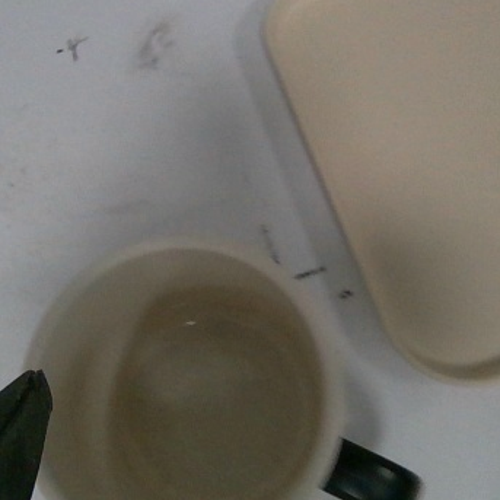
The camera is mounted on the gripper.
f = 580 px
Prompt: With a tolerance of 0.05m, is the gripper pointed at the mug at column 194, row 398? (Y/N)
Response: N

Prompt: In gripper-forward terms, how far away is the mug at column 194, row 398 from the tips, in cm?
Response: around 10.7cm

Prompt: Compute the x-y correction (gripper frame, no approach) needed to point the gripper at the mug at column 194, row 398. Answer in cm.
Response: 2.0cm left and 10.9cm down

